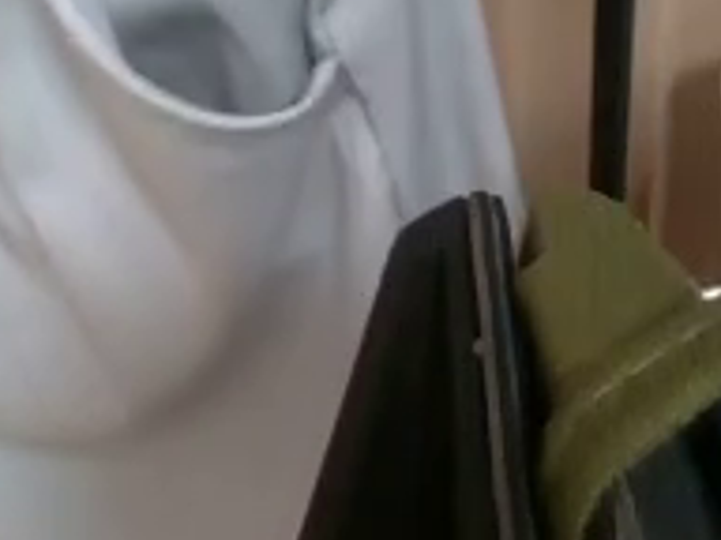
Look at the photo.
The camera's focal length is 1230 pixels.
1. Tell me the distance from the viewpoint to the spot at 666,121.
1.020m
2. Give me the depth of the spot at 197,106.
0.335m
3. Now find how far the spot at 651,155 is from the spot at 1,421.
0.676m
4. Is the spot at 651,155 less than 2m away from where the picture was taken?
yes
